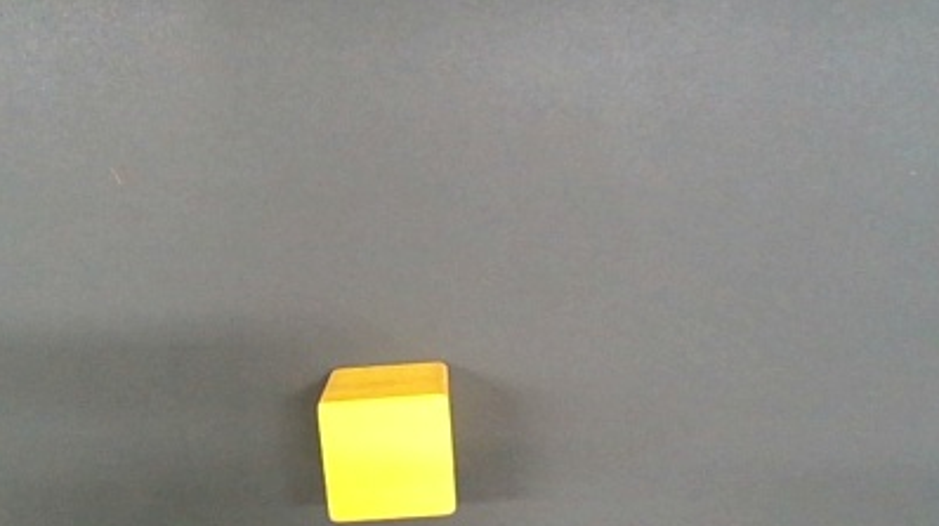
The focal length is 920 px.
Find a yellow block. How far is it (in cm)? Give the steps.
Position in the image: (383, 416)
Edges: (381, 367), (391, 518)
Size in pixels = sqrt((391 - 381)**2 + (518 - 367)**2) = 151 px
True size ~ 6.1 cm
Depth = focal length * true size / size in pixels = 920 * 6.1 / 151 = 37.2 cm
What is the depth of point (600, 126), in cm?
37.7
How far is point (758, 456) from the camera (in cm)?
40.5
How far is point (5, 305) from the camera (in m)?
0.392
